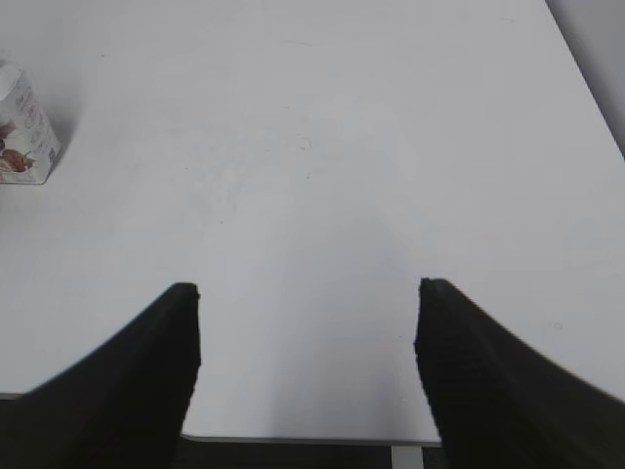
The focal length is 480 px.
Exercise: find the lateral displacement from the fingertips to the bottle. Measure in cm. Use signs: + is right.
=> -23.6
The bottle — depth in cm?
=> 40.4
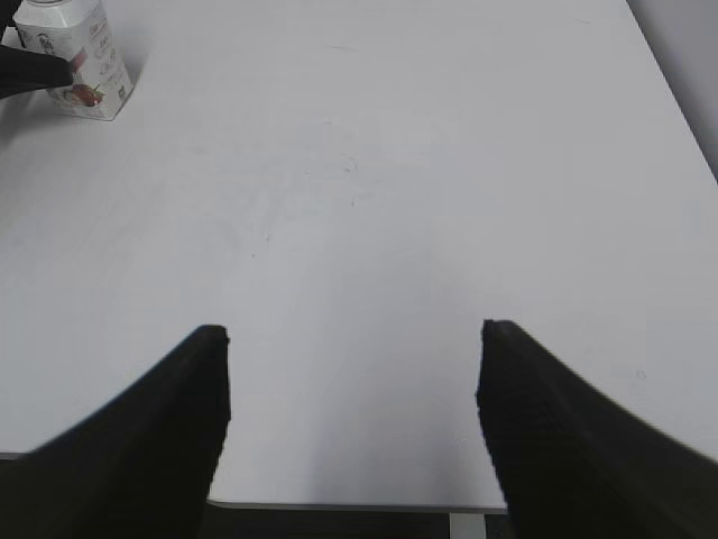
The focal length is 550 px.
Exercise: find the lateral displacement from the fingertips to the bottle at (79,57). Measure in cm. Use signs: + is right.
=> -21.1
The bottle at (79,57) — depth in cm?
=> 43.7
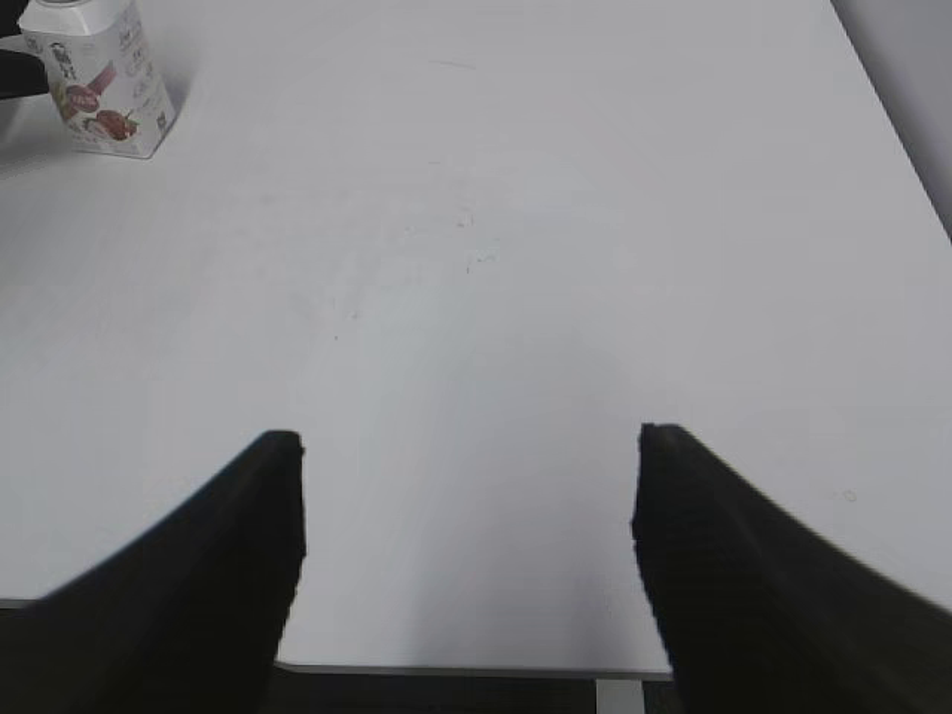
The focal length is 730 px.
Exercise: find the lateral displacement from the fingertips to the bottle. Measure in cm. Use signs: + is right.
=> -21.5
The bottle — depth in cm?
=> 44.7
